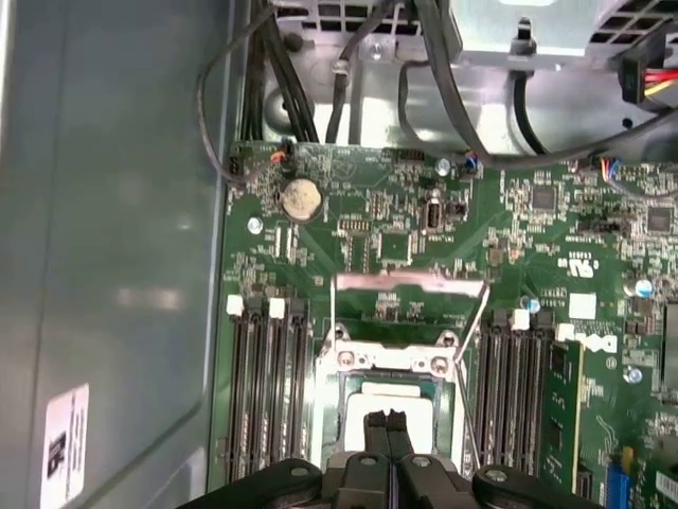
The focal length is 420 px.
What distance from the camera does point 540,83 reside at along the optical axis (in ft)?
0.743

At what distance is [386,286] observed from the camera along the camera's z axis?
213mm

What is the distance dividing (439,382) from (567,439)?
5.9 cm

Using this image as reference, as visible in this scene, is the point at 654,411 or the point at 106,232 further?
the point at 654,411

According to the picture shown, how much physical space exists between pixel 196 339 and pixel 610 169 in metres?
0.208

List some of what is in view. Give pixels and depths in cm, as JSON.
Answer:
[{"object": "dull grey-green sheet-metal case wall", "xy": [118, 266], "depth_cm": 12.7}, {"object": "green motherboard", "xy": [424, 212], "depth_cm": 21.2}, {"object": "cpu cover", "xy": [413, 280], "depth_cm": 21.3}]

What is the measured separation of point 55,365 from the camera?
0.334 feet

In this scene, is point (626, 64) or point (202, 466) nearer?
point (626, 64)

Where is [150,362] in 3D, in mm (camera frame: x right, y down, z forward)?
(-68, 36, 153)

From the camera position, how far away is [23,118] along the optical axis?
86 millimetres

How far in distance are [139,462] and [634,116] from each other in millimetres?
285

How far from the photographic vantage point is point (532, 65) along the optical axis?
0.141 metres

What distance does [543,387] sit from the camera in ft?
0.670

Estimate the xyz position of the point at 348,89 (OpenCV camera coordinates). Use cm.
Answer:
(0.6, -9.6, 23.2)

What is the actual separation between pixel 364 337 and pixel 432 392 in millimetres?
43

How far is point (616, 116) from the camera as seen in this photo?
0.224m

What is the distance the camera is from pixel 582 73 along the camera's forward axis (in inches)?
8.92
